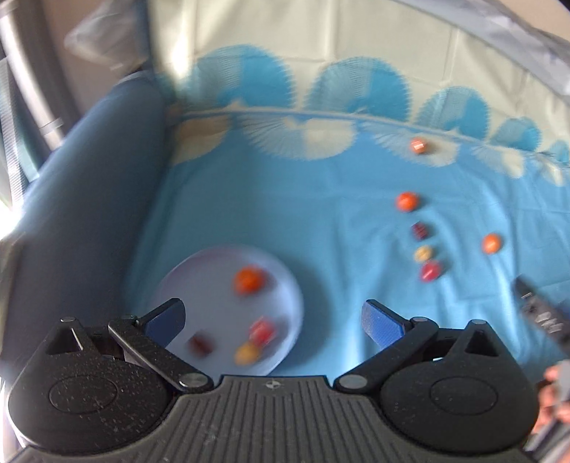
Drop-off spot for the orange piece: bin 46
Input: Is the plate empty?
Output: No, it has small round items on it.
Input: Which one is deeper in the image, the spot at <139, 307> or the spot at <201, 16>?
Output: the spot at <201, 16>
Input: I'm checking: the plate near <209, 269> further than 10 in from the camera? (yes/no)
Output: yes
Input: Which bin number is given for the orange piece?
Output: Bin 46
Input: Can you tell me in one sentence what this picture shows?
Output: A robot gripper with two black fingers with blue tips hovers over a blue cloth with a fan pattern, where small round fruit-like items lie scattered and a few more sit on a pale plate.
Input: What distance is the spot at <134, 219> from the camera at?
Output: 15.2 in
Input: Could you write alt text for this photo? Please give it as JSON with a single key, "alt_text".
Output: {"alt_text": "View from above a two-fingered black gripper with blue tips, over a blue fan-patterned cloth with small red, orange and dark round items, some of them on a pale plate."}
